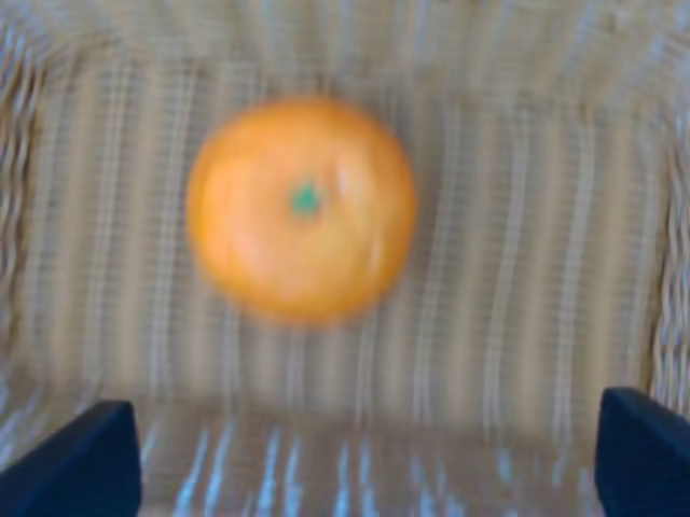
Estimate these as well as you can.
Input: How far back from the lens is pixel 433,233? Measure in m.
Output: About 0.241 m.
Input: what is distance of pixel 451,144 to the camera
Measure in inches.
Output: About 9.5 in.
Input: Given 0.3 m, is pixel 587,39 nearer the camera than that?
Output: Yes.
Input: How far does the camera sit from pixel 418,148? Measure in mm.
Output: About 242 mm.
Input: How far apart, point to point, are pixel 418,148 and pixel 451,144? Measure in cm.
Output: About 1.2 cm.
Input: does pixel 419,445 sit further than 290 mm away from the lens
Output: No.
